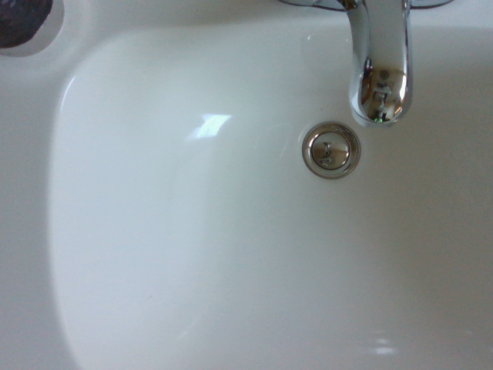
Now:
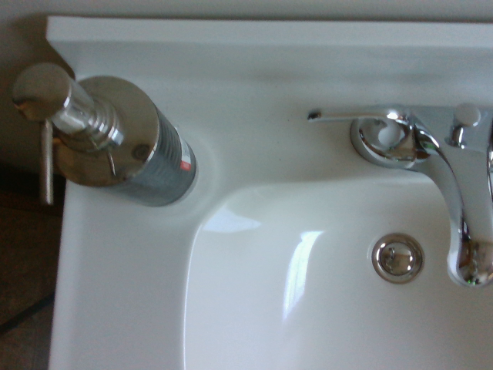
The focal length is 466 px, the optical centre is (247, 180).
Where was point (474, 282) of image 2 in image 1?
[381, 119]
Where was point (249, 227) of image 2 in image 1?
[137, 90]
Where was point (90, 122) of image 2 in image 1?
out of view
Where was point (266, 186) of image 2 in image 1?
[150, 32]
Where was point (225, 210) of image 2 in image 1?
[101, 63]
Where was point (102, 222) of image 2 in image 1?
out of view
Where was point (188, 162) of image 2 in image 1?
out of view
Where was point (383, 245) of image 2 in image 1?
[316, 136]
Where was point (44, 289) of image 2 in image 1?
out of view
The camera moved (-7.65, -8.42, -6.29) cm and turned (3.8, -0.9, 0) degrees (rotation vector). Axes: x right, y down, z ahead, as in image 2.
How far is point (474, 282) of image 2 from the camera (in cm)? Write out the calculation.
Same point in image 1: (381, 119)
Lens distortion: small
With the camera's turn undone = (381, 119) rotated by (-3.8, 0.9, 0) degrees = (388, 150)
Parallax in y = 150 - 282 = -132 px
Pixels from centre = 150 - 180 = -30 px
Depth = (focal length * move down - pixels from centre * move ahead) / parallax = (466 * (-8.42) - (-30) * (-6.29)) / (-132) = (-3923.72 - 188.7) / (-132) = -4112.42 / (-132) = 31.2 cm
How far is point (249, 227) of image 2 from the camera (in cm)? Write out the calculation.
Same point in image 1: (137, 90)
Lens distortion: small
With the camera's turn undone = (137, 90) rotated by (-3.8, 0.9, 0) degrees = (146, 122)
Parallax in y = 122 - 227 = -105 px
Pixels from centre = 122 - 180 = -58 px
Depth = (focal length * move down - pixels from centre * move ahead) / parallax = (466 * (-8.42) - (-58) * (-6.29)) / (-105) = (-3923.72 - 364.82) / (-105) = -4288.54 / (-105) = 40.8 cm
